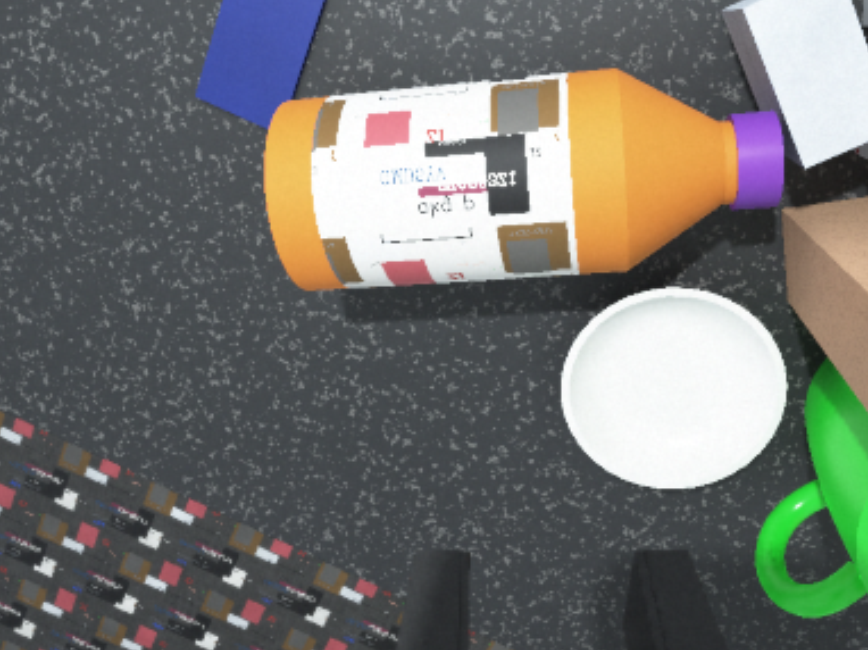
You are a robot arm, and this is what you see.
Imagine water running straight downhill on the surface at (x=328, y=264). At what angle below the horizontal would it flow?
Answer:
Approx. 33°.
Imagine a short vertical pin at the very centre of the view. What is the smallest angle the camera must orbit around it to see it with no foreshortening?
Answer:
Approx. 67°.
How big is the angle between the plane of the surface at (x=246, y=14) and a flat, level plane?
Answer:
Approx. 0°.
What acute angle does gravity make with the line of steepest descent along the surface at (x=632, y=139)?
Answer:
Approx. 50°.
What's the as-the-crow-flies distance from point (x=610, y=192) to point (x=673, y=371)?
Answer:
Approx. 4 inches.
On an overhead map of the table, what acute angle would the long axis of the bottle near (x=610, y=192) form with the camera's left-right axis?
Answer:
Approx. 7°.
